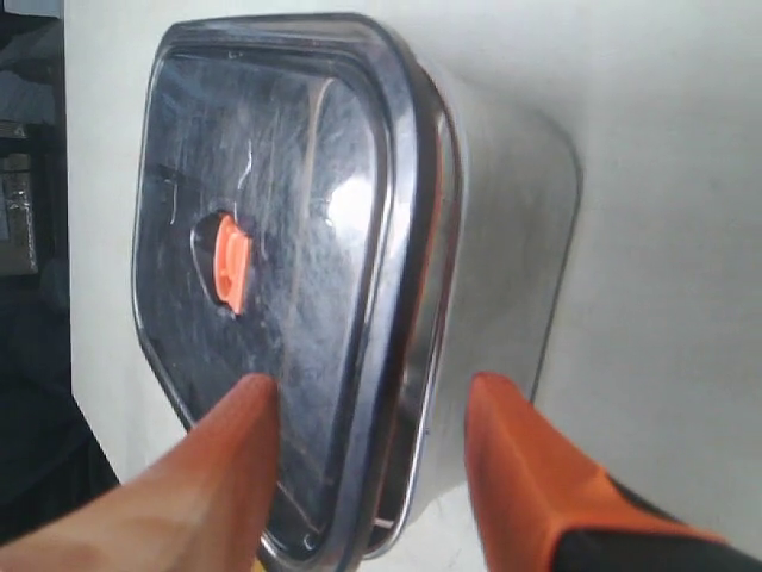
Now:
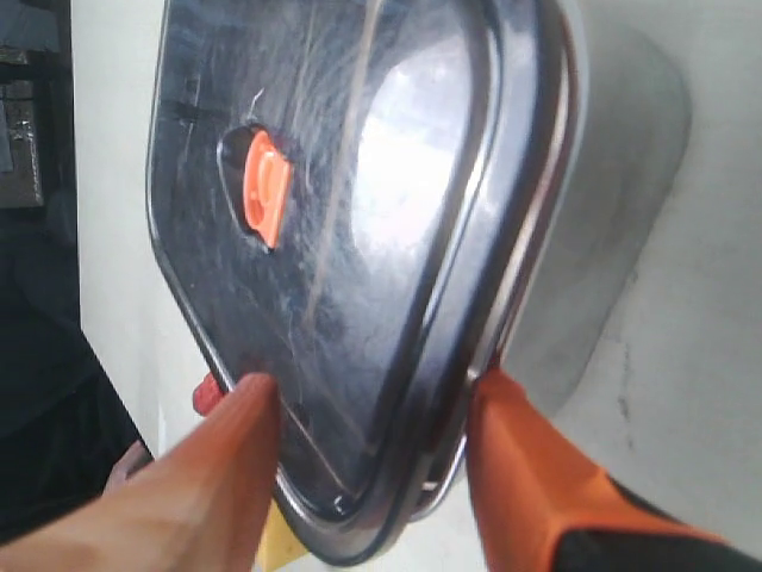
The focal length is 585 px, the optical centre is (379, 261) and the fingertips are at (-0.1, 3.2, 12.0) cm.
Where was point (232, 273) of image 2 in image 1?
[207, 345]
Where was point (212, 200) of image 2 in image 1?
[188, 282]
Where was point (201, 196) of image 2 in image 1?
[179, 279]
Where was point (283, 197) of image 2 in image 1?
[245, 267]
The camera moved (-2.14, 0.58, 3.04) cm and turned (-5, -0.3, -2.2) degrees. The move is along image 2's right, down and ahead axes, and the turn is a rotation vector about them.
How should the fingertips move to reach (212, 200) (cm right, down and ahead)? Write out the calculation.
In image 1: (188, 282)
Lens distortion: small
With the camera's turn undone = (188, 282) rotated by (5, 0.3, 2.2) degrees = (191, 224)
Disparity in y = 224 - 200 = 24 px
Pixels from centre = 224 - 261 = -37 px
Depth = (focal length · move down - pixels from centre · move ahead) / disparity = (585 · 0.58 - (-37) · 3.04) / 24 = (339.3 - (-112.48)) / 24 = 451.78 / 24 = 18.8 cm
Right of the camera = (x - centre x) · depth / focal length = (212 - 379) · 18.8 / 585 = -5.4 cm
Down from the camera = (y - centre y) · depth / focal length = (200 - 261) · 18.8 / 585 = -2.0 cm
From the fingertips = (right, down, depth) - fingertips = (-5.4, -2.0, 18.8) - (-0.1, 3.2, 12.0) = (-5.3, -5.2, 6.8) cm
Between the fingers? no
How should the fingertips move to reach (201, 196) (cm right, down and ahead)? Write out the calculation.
In image 1: (179, 279)
Lens distortion: small
With the camera's turn undone = (179, 279) rotated by (5, 0.3, 2.2) degrees = (183, 220)
Disparity in y = 220 - 196 = 24 px
Pixels from centre = 220 - 261 = -41 px
Depth = (focal length · move down - pixels from centre · move ahead) / disparity = (585 · 0.58 - (-41) · 3.04) / 24 = (339.3 - (-124.64)) / 24 = 463.94 / 24 = 19.3 cm
Right of the camera = (x - centre x) · depth / focal length = (201 - 379) · 19.3 / 585 = -5.9 cm
Down from the camera = (y - centre y) · depth / focal length = (196 - 261) · 19.3 / 585 = -2.1 cm
From the fingertips = (right, down, depth) - fingertips = (-5.9, -2.1, 19.3) - (-0.1, 3.2, 12.0) = (-5.8, -5.3, 7.3) cm
Between the fingers? no
